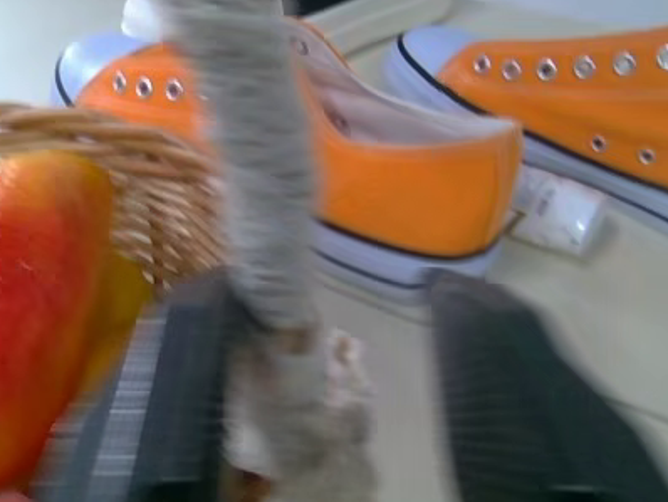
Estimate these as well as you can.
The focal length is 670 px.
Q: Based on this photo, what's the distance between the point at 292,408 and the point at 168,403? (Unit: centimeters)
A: approx 3.7 cm
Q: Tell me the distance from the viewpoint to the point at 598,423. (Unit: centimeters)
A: Depth: 6.8 cm.
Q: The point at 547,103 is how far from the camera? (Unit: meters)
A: It's 0.315 m away.
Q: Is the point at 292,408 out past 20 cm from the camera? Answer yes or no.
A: No
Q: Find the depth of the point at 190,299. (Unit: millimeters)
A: It's 79 mm away.
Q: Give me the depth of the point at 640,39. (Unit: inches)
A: It's 11.8 in away.
